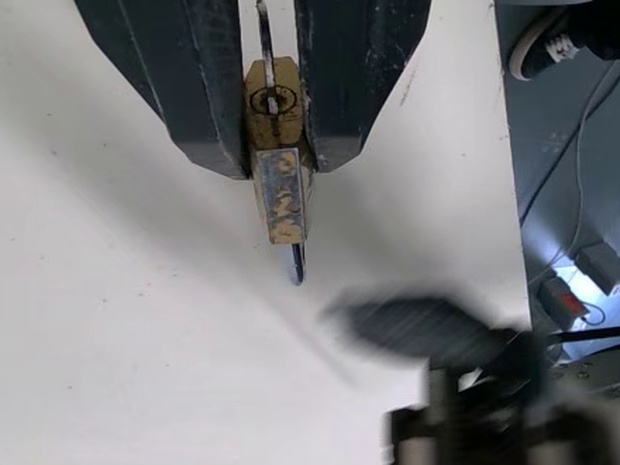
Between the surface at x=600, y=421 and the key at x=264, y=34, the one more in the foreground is the key at x=264, y=34.
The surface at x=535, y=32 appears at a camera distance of 40.0 inches.
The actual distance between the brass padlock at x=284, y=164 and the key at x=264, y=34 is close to 1.0 inches.
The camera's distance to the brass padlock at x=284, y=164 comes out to 3.6 inches.
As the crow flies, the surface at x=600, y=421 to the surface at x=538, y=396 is 0.7 inches.
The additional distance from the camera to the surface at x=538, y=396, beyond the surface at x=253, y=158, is 2.2 inches.
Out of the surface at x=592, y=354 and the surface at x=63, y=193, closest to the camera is the surface at x=63, y=193.
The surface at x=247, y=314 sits 10.9 inches from the camera.
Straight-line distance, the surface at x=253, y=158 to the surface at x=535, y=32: 42.8 inches.
